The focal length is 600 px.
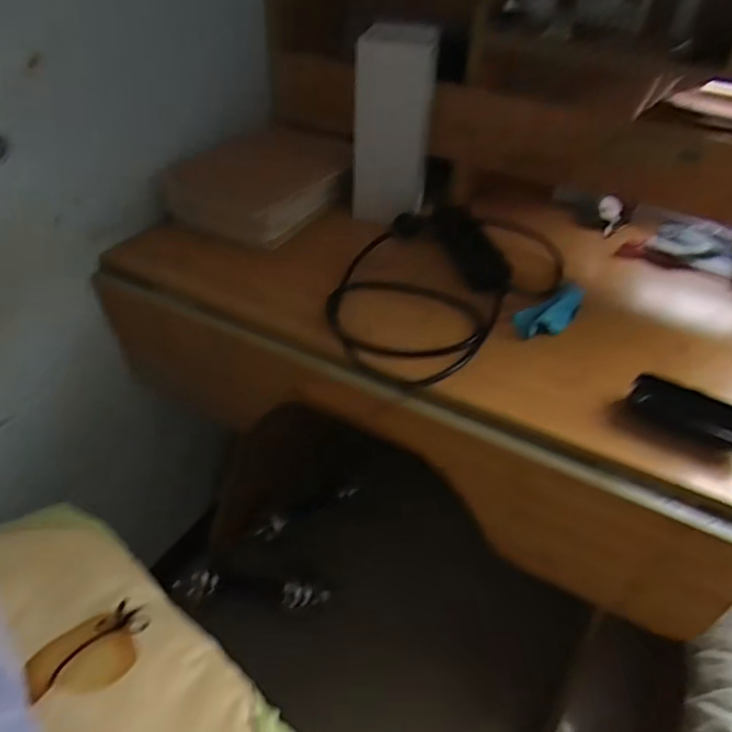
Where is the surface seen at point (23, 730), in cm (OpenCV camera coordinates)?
(-21.0, 22.3, 36.7)

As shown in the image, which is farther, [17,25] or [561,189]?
[561,189]

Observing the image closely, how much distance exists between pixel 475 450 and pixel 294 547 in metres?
0.803

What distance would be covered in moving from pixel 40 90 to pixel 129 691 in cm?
60.2

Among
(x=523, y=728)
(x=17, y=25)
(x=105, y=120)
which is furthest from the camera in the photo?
(x=523, y=728)

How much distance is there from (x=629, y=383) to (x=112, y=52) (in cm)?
69.0

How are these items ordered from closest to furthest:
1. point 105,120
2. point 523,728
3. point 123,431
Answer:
1. point 105,120
2. point 123,431
3. point 523,728

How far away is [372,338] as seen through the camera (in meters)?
0.661

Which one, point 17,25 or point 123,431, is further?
point 123,431

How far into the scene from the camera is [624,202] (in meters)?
0.902

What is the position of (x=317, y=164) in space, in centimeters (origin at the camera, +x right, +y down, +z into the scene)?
(-7.0, -29.1, 86.3)

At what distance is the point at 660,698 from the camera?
3.345 ft

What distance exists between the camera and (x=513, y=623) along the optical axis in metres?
1.101

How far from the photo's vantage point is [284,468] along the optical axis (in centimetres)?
130.1

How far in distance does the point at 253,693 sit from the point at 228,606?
76.6 cm

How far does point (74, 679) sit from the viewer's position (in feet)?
1.396

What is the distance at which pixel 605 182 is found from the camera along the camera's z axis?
91.7cm

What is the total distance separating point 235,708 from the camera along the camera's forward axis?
42.8 cm

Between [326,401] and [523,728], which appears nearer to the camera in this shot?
[326,401]

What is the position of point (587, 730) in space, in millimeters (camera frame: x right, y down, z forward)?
(415, 684, 1124)

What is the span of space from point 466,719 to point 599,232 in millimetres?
884

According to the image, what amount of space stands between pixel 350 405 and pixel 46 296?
1.261 ft

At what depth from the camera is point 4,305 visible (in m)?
0.659
